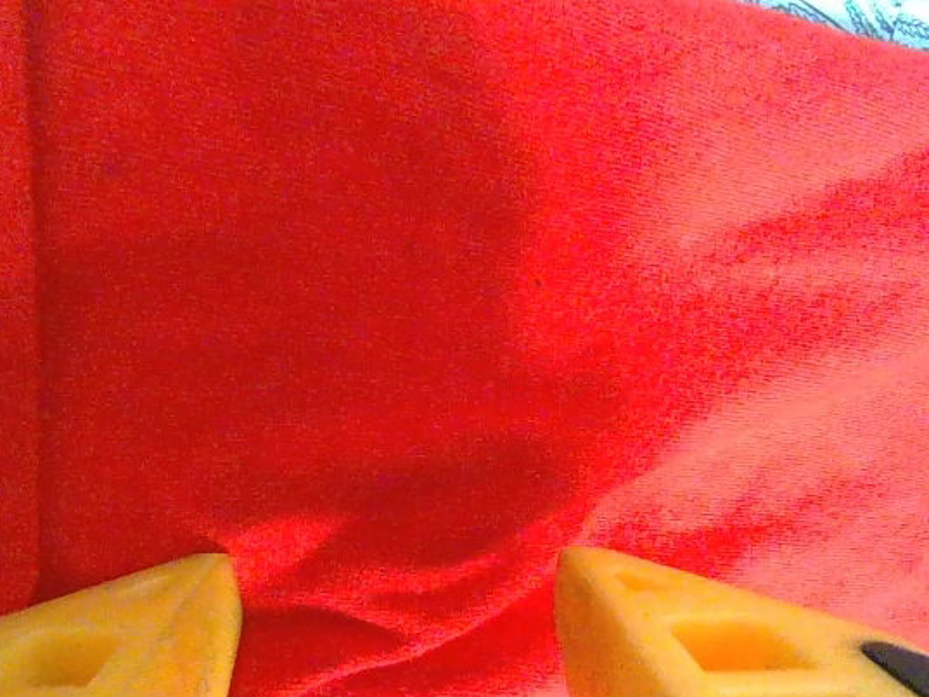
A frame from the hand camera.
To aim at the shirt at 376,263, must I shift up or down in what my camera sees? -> Should be up.
